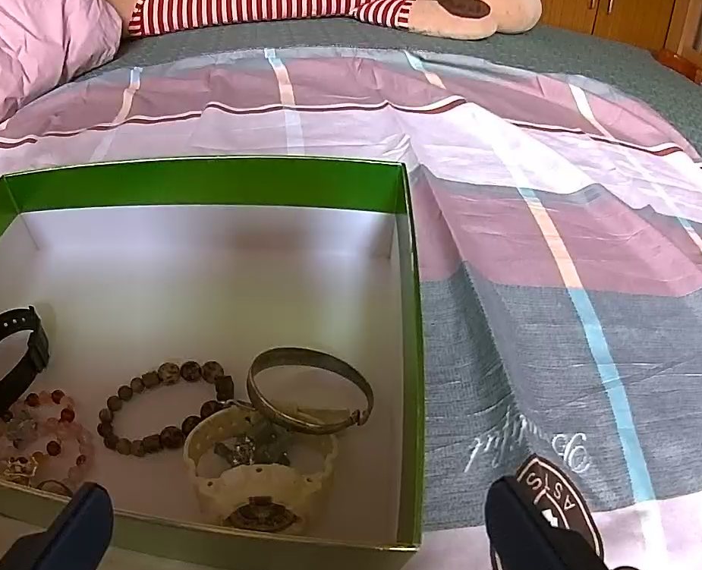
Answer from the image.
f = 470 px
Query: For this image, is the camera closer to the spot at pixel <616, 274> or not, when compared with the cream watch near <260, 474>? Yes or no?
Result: no
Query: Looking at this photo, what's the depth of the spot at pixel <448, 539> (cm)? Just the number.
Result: 18.0
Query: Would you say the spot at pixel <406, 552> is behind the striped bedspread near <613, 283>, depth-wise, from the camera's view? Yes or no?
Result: no
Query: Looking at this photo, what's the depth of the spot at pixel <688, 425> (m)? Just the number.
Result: 0.224
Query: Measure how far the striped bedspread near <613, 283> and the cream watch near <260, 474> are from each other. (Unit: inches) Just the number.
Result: 11.1
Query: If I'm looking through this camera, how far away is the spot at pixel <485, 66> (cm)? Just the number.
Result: 56.9
